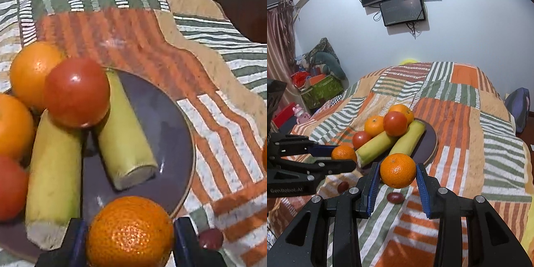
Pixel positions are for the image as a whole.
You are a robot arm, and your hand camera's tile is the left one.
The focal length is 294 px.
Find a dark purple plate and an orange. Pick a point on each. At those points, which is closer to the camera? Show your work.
Dark purple plate: at (169, 130), depth ≈ 24.7 cm
Orange: at (130, 241), depth ≈ 10.2 cm
Compare the depths: 10.2 < 24.7
Closer to the camera: orange
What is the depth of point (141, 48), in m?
0.349
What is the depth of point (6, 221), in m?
0.198
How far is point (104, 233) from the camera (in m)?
0.105
